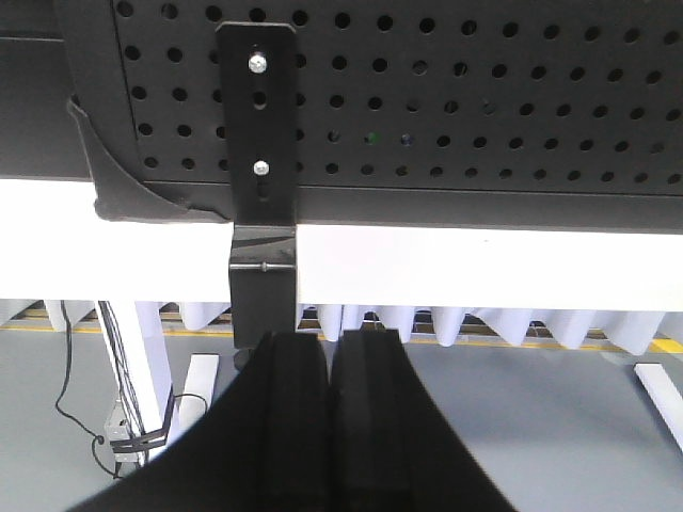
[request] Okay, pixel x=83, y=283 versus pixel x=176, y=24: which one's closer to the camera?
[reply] Pixel x=176, y=24 is the nearer one.
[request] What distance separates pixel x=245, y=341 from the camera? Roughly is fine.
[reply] Approximately 10 inches.
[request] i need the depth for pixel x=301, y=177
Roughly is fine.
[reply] About 10 inches.
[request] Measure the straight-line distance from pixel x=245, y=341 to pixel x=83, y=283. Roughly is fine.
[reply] I get 3 inches.
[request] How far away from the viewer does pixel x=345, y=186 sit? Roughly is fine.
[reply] About 10 inches from the camera.
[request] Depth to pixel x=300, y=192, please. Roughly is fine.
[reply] Depth: 10 inches.
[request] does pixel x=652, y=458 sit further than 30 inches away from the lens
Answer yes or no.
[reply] Yes.
